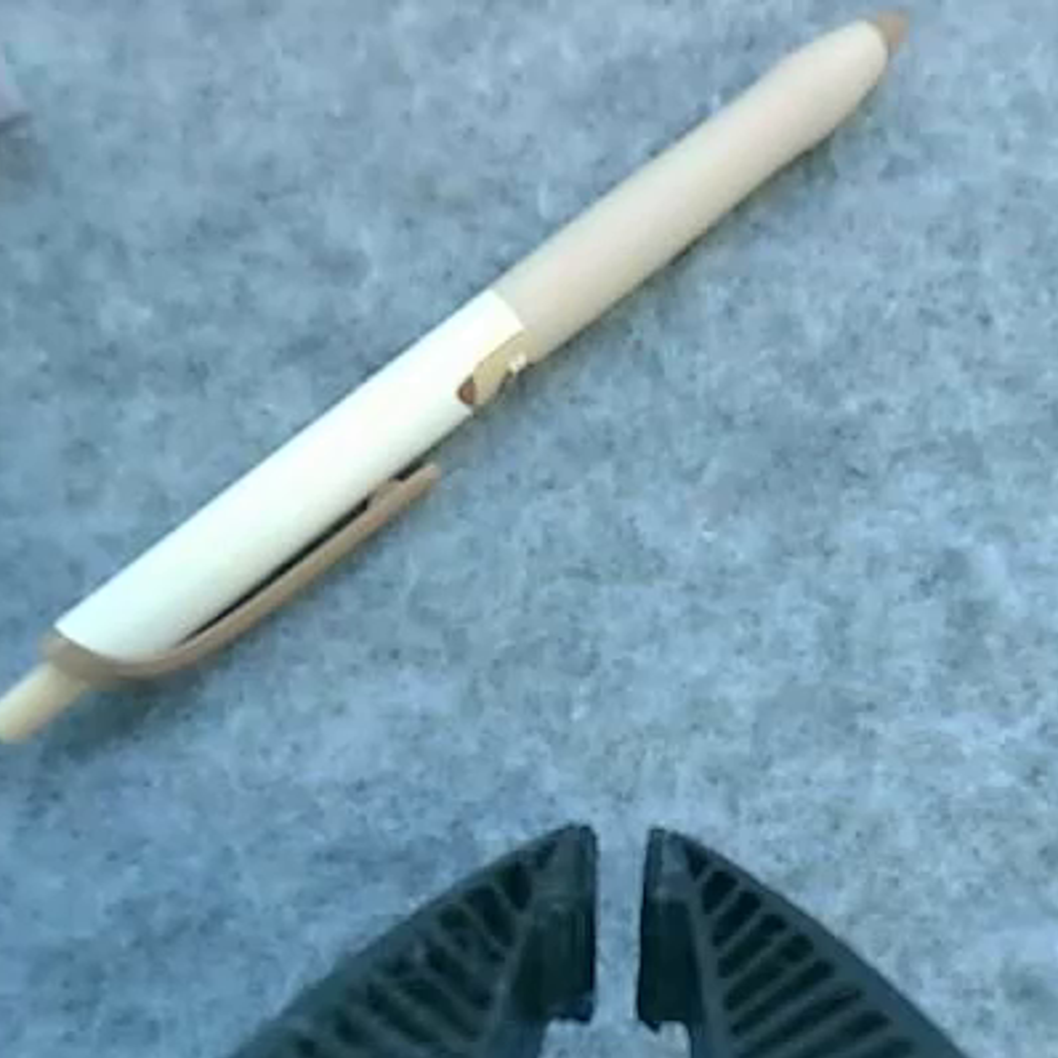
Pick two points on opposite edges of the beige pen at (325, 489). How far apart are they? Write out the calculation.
Real size ≈ 14.2 cm
Endpoints: (2, 740), (898, 47)
Size in the image = sqrt((898 - 2)^2 + (740 - 47)^2) = 1133 px
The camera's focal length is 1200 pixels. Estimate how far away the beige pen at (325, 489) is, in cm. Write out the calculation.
Distance = focal length * real size / size in the image = 1200 * 14.2 / 1133 = 15.0 cm
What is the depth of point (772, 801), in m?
0.142
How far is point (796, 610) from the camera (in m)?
0.147
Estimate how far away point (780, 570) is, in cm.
14.8
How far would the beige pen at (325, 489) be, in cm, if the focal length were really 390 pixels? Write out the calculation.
Distance = focal length * real size / size in the image = 390 * 14.2 / 1133 = 4.9 cm
